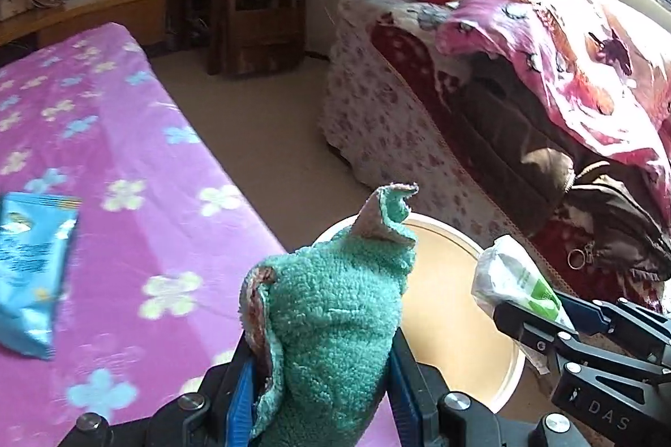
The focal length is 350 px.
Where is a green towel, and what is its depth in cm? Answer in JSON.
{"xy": [321, 312], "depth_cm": 9.7}
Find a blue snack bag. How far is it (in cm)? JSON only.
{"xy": [51, 218], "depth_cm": 20.4}
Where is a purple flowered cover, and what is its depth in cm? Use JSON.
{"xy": [79, 118], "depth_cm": 31.2}
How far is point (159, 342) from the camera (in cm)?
19.1
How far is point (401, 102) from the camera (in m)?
0.706
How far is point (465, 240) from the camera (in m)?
0.413
